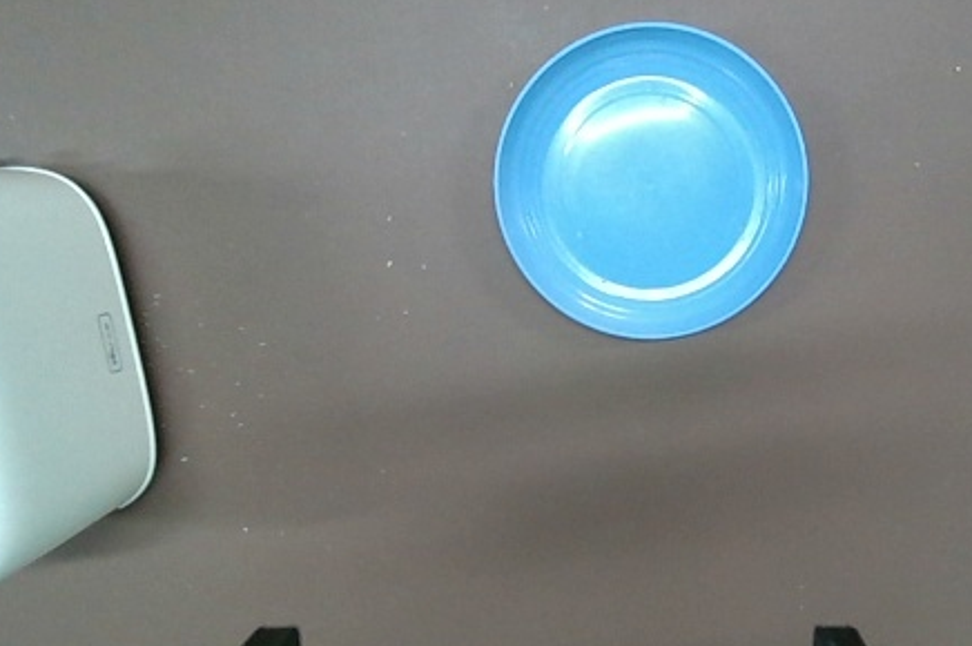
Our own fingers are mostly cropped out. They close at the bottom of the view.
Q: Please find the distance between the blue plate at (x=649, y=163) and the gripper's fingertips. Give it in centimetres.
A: I'd put it at 43.0 centimetres.
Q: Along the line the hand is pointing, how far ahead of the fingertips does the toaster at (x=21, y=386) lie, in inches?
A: The toaster at (x=21, y=386) is 11.3 inches ahead.
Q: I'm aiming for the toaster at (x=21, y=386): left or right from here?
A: Left, I think.
